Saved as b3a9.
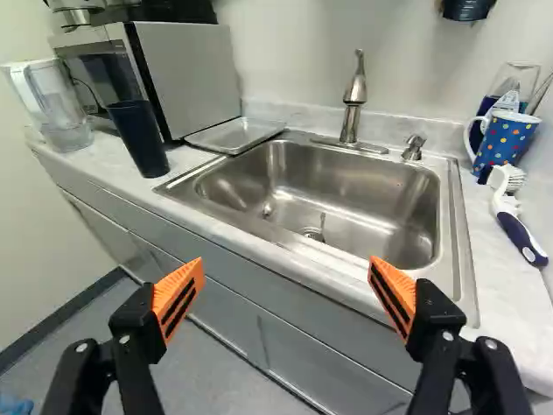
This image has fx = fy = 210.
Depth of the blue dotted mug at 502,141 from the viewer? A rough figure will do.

42 centimetres

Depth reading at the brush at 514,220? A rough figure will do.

33 centimetres

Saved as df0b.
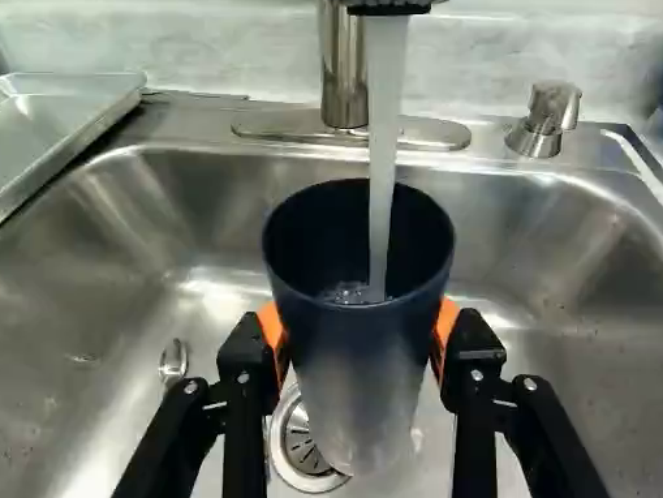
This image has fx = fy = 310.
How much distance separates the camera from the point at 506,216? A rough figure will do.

30 centimetres

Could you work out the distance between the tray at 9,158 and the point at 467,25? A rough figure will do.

50 centimetres

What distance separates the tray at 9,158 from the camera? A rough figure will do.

34 centimetres

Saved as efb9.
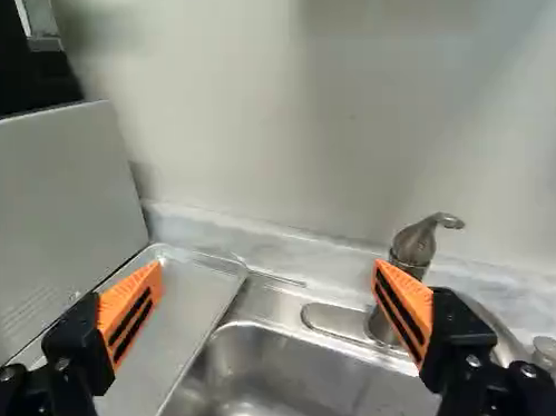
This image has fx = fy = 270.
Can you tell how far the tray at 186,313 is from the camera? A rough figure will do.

44 centimetres

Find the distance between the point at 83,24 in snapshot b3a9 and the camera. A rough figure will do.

66 centimetres

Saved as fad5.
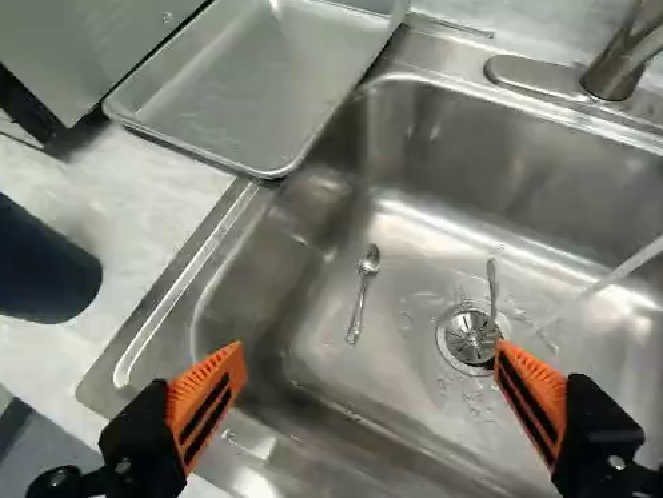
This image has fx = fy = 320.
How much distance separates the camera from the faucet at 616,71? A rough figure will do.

29 centimetres

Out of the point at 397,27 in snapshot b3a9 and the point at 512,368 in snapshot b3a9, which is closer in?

The point at 512,368 in snapshot b3a9

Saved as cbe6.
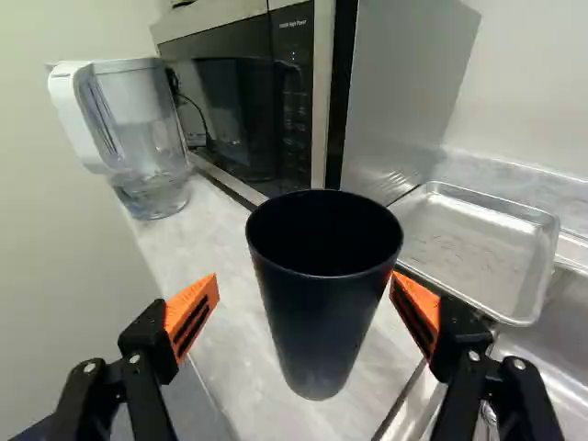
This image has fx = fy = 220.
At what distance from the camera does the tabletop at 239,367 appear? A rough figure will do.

21 centimetres

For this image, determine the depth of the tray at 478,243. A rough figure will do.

36 centimetres

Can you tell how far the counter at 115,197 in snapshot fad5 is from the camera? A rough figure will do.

34 centimetres

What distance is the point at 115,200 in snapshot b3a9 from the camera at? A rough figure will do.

56 centimetres

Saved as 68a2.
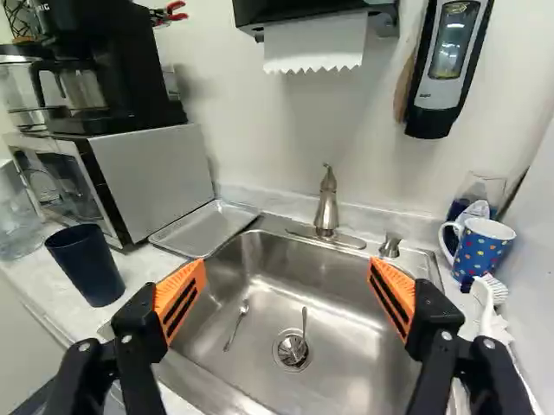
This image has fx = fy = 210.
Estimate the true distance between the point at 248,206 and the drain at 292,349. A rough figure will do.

50 centimetres

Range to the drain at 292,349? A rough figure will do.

56 centimetres

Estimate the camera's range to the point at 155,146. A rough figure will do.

58 centimetres

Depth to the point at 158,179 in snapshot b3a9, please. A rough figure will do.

53 centimetres

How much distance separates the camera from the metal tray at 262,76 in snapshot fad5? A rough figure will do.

41 centimetres

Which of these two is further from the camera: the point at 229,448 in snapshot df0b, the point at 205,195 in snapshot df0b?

The point at 205,195 in snapshot df0b

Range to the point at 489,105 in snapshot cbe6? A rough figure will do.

43 centimetres

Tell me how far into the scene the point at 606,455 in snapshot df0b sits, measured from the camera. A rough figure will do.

24 centimetres

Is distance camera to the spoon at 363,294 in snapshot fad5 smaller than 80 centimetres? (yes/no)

Yes

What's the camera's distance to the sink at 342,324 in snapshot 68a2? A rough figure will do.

60 centimetres

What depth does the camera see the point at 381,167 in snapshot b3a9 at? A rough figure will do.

60 centimetres

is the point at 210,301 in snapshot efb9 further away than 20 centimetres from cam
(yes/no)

Yes

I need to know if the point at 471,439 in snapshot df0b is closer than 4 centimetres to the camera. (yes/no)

No

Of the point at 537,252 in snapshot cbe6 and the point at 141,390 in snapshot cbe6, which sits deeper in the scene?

The point at 537,252 in snapshot cbe6

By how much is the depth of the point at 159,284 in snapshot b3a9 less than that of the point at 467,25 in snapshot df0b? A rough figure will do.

16 centimetres

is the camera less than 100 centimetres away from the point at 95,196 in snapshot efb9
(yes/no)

Yes

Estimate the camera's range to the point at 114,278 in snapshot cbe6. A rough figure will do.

70 centimetres

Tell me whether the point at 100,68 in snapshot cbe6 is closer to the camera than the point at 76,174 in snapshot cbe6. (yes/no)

Yes

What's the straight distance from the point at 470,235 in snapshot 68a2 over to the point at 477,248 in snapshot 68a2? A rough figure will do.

3 centimetres

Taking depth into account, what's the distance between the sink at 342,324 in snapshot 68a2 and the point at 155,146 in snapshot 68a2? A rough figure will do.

75 centimetres

